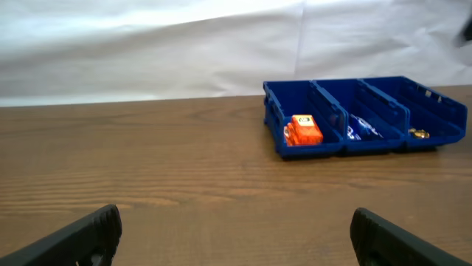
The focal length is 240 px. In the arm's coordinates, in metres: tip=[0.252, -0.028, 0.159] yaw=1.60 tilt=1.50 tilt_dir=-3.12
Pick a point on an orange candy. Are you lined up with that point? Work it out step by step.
Orange candy: pixel (305, 129)
Spot straight below the gripper: below the image
Error right in the image ≈ 0.104 m
Error up in the image ≈ 0.277 m
Image right, in the arm's axes = (cos(yaw), sin(yaw)) = (cos(1.60), sin(1.60)) = (-0.029, 1.000)
Image up, in the arm's axes = (-sin(yaw), cos(yaw)) = (-1.000, -0.029)
Move = error right × image right + error up × image up = 0.104 × (-0.029, 1.000) + 0.277 × (-1.000, -0.029) = (-0.280, 0.096) m
Goal = tip + move = (0.252, -0.028) + (-0.280, 0.096) = (-0.028, 0.068) m
Distance to move = √((-0.280)² + 0.096²) = 0.296 m
Lined up (within 0.02 m)? 0.296 ≥ 0.02, so no
